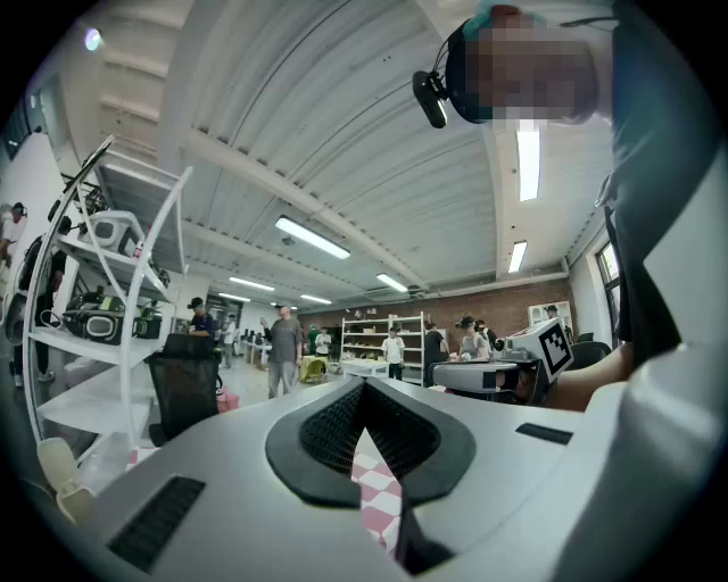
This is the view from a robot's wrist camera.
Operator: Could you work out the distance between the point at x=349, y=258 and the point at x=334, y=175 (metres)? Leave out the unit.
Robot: 1.95
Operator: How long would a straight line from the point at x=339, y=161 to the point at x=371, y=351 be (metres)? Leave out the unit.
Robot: 4.66
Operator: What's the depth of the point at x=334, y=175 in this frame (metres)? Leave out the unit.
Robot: 1.67
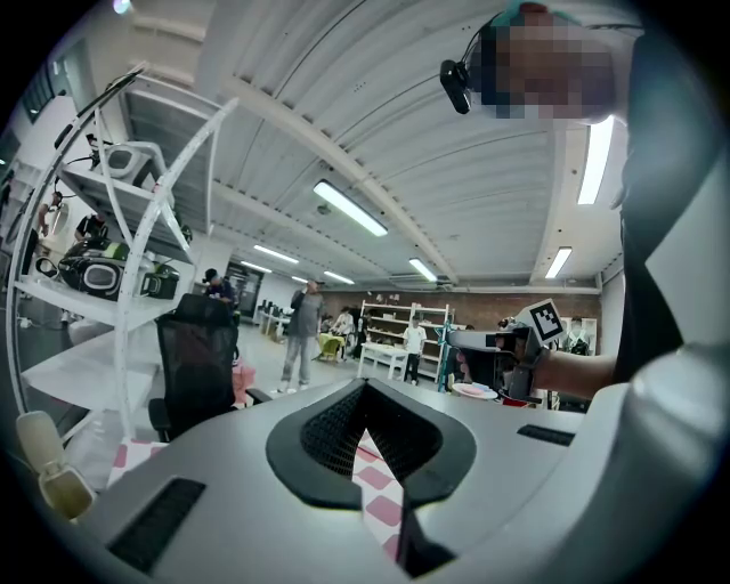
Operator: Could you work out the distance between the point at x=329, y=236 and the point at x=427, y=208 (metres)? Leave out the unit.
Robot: 2.21
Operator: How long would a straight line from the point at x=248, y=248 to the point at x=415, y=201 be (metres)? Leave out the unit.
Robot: 4.88
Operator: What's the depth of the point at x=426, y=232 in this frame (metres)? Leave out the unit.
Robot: 2.76
